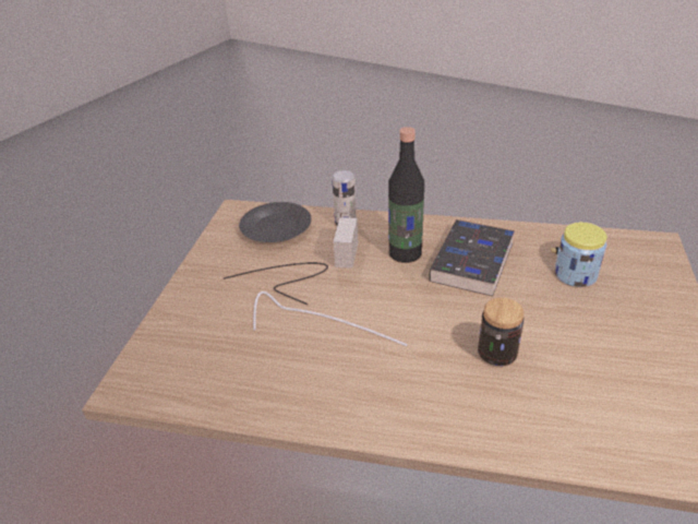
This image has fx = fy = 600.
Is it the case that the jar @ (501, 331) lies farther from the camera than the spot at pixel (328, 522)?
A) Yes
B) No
B)
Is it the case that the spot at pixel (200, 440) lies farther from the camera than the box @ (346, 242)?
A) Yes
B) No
A)
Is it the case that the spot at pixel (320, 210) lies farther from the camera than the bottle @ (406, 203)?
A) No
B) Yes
B)
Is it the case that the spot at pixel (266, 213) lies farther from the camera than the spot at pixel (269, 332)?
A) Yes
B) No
A)
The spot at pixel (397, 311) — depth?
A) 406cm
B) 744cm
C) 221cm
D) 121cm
D)
